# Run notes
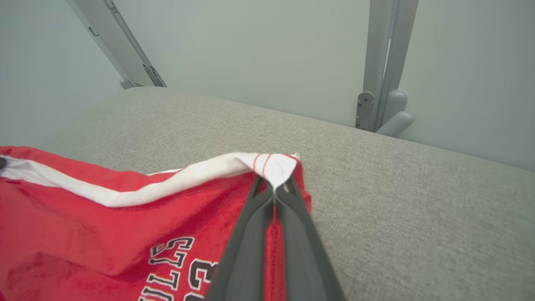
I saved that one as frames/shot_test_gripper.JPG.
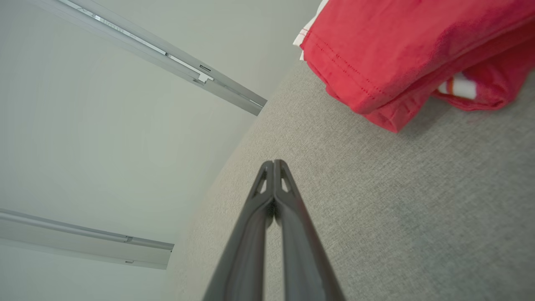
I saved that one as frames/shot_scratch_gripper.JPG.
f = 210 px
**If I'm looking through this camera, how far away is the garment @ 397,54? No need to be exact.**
Estimated at 11 cm.

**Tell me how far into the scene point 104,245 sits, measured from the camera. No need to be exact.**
107 cm.

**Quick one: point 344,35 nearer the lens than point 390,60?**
no

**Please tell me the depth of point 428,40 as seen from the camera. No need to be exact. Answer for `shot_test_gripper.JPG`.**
Around 35 cm.

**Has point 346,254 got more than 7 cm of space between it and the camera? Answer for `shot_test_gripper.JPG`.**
yes

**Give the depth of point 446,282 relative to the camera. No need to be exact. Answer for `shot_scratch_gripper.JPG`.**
It's roughly 10 cm from the lens.

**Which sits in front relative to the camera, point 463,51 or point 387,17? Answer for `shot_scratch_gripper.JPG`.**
It's point 463,51.

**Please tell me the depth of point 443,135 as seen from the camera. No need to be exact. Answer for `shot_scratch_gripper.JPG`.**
Its depth is about 13 cm.

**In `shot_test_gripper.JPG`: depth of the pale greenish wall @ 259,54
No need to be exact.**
Around 57 cm.

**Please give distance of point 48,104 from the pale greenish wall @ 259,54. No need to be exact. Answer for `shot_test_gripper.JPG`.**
Around 84 cm.

